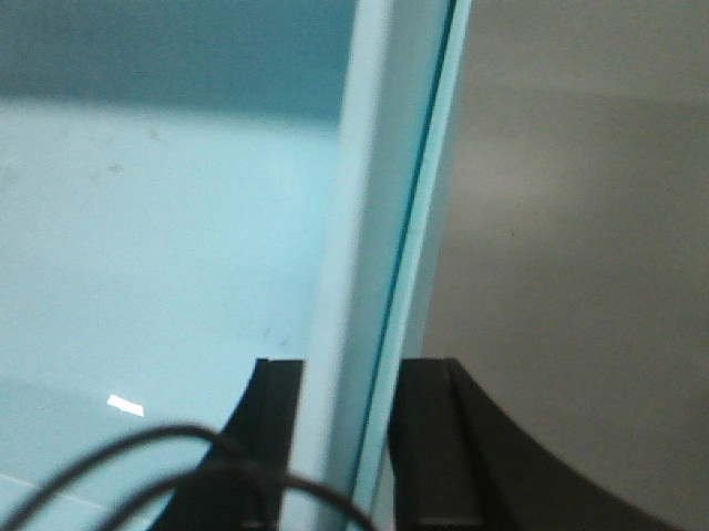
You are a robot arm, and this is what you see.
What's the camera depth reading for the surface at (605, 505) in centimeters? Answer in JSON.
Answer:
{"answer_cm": 6.9}
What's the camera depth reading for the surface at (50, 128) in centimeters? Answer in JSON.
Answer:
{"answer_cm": 22.0}
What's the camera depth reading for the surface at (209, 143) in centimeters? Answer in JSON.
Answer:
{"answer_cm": 20.9}
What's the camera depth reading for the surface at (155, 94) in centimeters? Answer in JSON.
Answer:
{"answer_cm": 21.1}
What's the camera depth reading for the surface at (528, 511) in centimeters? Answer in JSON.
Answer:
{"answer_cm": 6.8}
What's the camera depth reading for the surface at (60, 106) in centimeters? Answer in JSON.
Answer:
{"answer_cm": 21.9}
